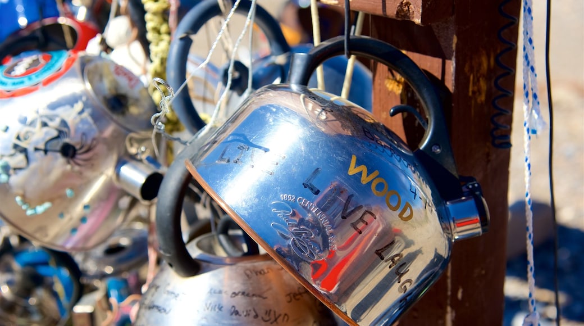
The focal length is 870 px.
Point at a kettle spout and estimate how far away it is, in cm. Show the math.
Position in the image: (138, 179)
Edge pixels: (117, 164), (158, 191)
Span in pixels = √((158 − 117)² + (191 − 164)²) = 49 px
Physical span ≈ 5.0 cm
Distance from the camera = focal length × physical span ÷ span in pixels = 870 × 5.0 ÷ 49 = 88.8 cm
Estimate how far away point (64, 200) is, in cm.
88.8
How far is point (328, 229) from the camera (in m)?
0.640
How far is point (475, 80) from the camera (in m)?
0.798
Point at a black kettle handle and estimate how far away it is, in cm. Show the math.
Position in the image: (398, 64)
Edge pixels: (322, 42), (457, 172)
Span in pixels = √((457 − 322)² + (172 − 42)²) = 187 px
Physical span ≈ 15.5 cm
Distance from the camera = focal length × physical span ÷ span in pixels = 870 × 15.5 ÷ 187 = 72.1 cm
